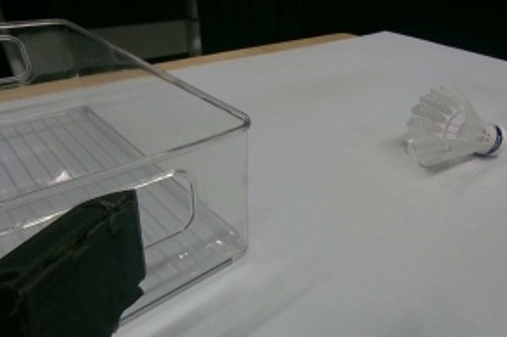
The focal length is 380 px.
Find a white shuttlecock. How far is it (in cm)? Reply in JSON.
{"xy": [430, 142], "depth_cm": 30.4}
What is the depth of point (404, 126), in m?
0.368
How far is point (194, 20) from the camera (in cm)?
181.1
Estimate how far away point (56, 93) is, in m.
0.360
